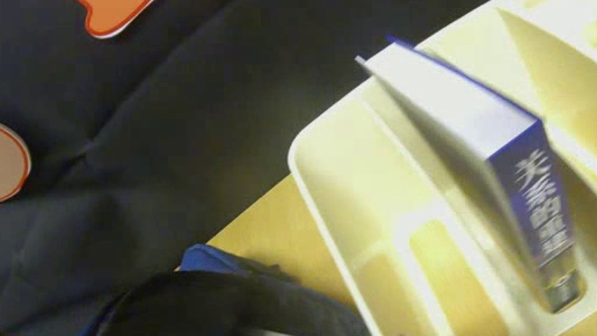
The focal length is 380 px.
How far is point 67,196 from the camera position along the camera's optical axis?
1.693 feet

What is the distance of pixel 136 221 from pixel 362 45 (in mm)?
485

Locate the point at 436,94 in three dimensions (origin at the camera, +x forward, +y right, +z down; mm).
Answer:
(165, 63, -41)

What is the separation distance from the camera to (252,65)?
473 millimetres

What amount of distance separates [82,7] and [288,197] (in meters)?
0.446

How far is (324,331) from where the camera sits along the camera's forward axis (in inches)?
12.92

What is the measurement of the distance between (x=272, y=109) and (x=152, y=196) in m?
0.257

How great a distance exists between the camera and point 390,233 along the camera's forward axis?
38.0 cm

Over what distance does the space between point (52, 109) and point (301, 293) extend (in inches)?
16.03

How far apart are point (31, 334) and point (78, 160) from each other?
474 mm

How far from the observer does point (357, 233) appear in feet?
1.070

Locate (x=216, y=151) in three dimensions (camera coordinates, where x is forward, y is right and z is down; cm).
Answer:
(56.0, -12.5, -3.1)

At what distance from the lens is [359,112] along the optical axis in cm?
31.1

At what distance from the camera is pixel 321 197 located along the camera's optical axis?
1.015 ft

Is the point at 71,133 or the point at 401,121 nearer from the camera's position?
the point at 401,121

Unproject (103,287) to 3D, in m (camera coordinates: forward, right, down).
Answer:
(0.610, -0.378, 0.241)

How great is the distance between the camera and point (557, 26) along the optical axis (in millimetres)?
222

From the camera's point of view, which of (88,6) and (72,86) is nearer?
(88,6)

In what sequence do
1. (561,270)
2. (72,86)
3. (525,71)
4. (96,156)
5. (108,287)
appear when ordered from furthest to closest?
1. (108,287)
2. (96,156)
3. (72,86)
4. (525,71)
5. (561,270)

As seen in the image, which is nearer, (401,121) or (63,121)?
(401,121)

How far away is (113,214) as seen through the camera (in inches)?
22.55

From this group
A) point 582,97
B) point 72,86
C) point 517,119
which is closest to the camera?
point 517,119

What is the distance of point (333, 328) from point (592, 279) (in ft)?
0.842
